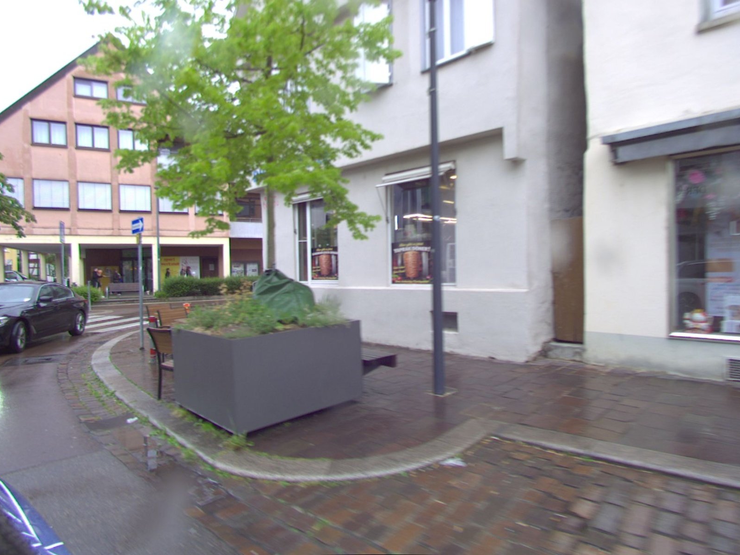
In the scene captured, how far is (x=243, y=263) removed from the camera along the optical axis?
32209 millimetres

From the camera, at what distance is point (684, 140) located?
5.26 meters

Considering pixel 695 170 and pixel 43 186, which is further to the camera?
pixel 43 186

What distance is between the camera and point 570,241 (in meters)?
6.68

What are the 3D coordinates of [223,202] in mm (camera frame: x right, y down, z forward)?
(-9163, -4544, 29134)

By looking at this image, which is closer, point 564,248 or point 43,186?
point 564,248

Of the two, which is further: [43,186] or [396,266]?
[43,186]

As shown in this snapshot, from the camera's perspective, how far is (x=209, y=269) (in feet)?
106

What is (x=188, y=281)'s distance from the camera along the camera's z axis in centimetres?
2705

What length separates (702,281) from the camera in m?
6.02

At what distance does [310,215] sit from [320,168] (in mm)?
6239

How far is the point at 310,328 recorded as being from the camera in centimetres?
464

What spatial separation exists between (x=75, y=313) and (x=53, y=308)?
1024mm

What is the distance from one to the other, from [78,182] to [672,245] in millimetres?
28907

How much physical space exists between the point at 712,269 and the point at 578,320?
175 centimetres

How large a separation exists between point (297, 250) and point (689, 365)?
7.75 meters

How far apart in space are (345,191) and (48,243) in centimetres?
2622

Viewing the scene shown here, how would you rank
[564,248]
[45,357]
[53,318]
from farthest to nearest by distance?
[53,318] > [45,357] > [564,248]

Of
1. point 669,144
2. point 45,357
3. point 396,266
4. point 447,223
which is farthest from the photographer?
point 45,357

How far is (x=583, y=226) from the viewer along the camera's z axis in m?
6.57

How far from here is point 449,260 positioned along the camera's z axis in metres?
7.80

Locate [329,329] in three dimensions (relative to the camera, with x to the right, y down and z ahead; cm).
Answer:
(-41, 51, 472)

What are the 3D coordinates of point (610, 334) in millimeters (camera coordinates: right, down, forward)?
(3195, 729, 6051)
